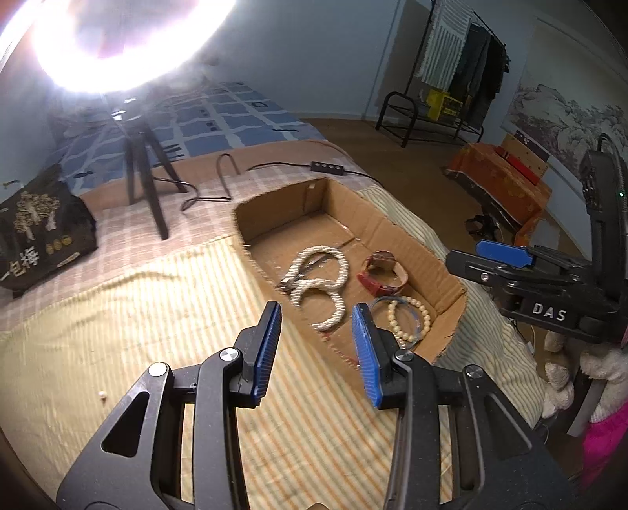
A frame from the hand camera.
farther of the surface at (487, 354) and the striped bedspread at (117, 314) = surface at (487, 354)
distance camera to the surface at (279, 448) (mm) = 161
depth reading for the surface at (361, 223) (mm) = 337
camera depth of the surface at (189, 306) (mm) = 239
the surface at (382, 205)–the surface at (236, 196) distance (mm) = 254
distance from camera to the surface at (118, 308) (mm) = 210
distance camera to the surface at (382, 205) (mm) = 419
depth of the surface at (236, 196) (mm) = 381
